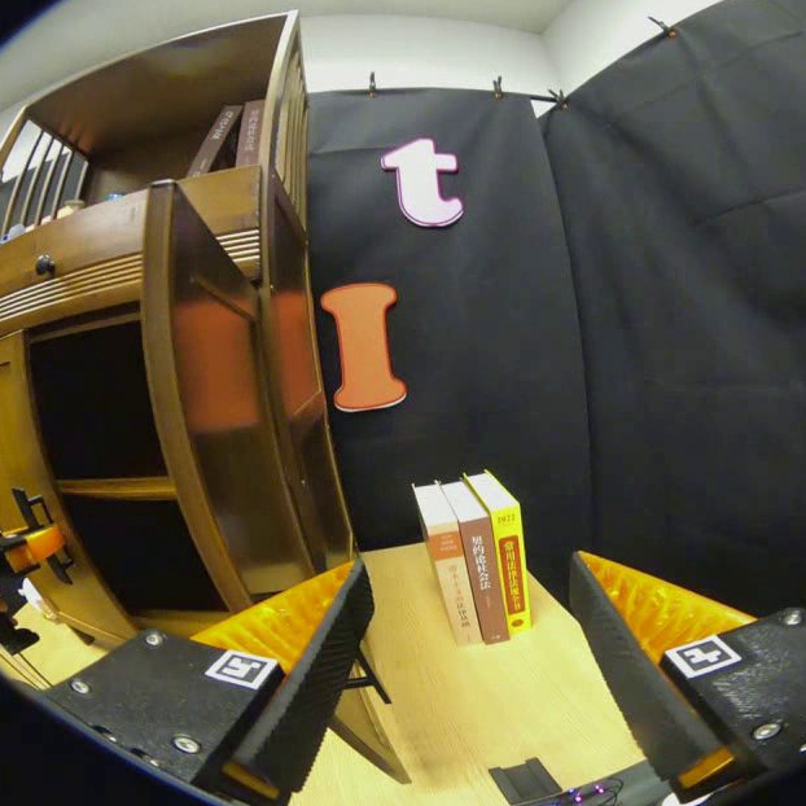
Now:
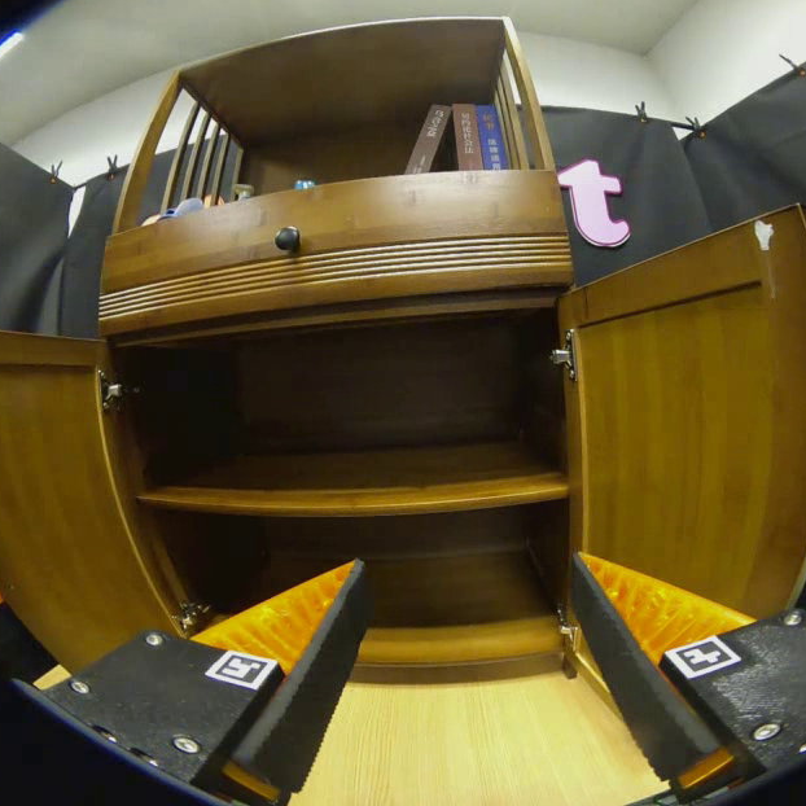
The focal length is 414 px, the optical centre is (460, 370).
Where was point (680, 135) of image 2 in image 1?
[541, 108]
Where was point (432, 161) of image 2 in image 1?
[212, 162]
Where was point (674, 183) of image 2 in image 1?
[521, 156]
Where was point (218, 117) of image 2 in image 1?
[61, 137]
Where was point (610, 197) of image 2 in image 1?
[444, 175]
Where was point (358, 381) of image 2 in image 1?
hidden
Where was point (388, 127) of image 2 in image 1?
[208, 127]
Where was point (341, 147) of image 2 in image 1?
[165, 151]
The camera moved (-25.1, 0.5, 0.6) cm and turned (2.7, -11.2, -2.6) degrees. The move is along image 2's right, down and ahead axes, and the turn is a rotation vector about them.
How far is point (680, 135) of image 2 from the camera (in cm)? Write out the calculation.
Same point in image 1: (541, 108)
Lens distortion: too large to triangulate
Depth by eye ≈ 115.9 cm
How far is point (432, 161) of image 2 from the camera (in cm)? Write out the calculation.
Same point in image 1: (212, 162)
Lens distortion: too large to triangulate
Depth by eye ≈ 63.1 cm
